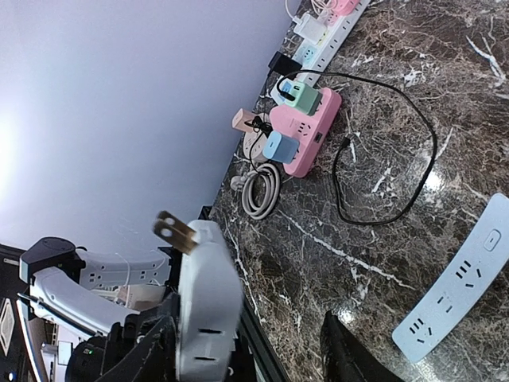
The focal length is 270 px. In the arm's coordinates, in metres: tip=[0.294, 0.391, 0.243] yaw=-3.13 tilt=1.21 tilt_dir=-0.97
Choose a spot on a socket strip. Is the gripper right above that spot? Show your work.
Socket strip: pixel (456, 302)
Where the gripper would land: (435, 300)
Offset right in the picture ≈ 0.021 m
Offset up in the picture ≈ -0.006 m
Picture right, in the arm's axes = (cos(yaw), sin(yaw)) = (cos(-3.13), sin(-3.13)) = (-1.000, -0.012)
Picture up, in the arm's axes = (-sin(yaw), cos(yaw)) = (0.012, -1.000)
Move = offset right × picture right + offset up × picture up = 0.021 × (-1.000, -0.012) + (-0.006) × (0.012, -1.000) = (-0.021, 0.006) m
New position = tip + move = (0.294, 0.391) + (-0.021, 0.006) = (0.273, 0.397) m
Length of the move = √((-0.021)² + 0.006²) = 0.022 m
Lined up (within 0.02 m)? 0.022 ≥ 0.02, so no
